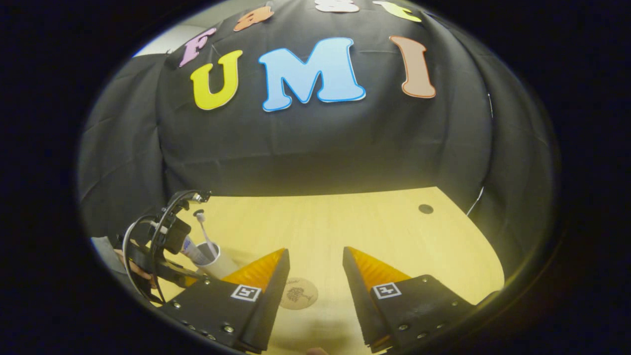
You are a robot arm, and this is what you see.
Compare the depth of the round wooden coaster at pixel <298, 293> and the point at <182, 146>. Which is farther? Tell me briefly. The point at <182, 146> is the farther one.
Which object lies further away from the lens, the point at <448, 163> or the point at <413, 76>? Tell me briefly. The point at <448, 163> sits farther back.
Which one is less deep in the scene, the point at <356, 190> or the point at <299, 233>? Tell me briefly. Looks like the point at <299, 233>.
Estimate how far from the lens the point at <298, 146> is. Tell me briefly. The camera is 56.4 centimeters from the point at <298, 146>.
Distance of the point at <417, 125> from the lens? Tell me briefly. 43.5 centimeters or so.
